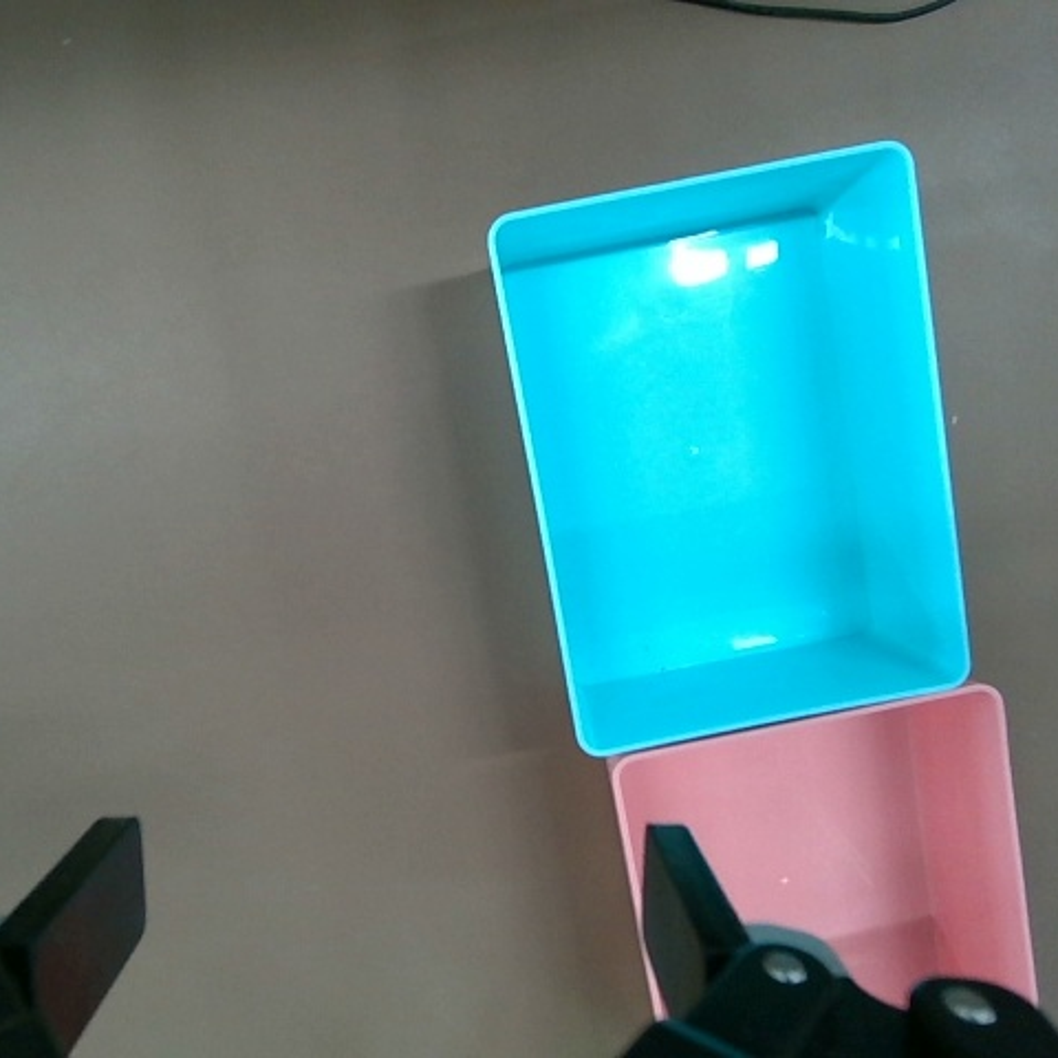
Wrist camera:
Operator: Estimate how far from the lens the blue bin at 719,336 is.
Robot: 58.1 cm
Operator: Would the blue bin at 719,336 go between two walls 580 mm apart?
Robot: yes
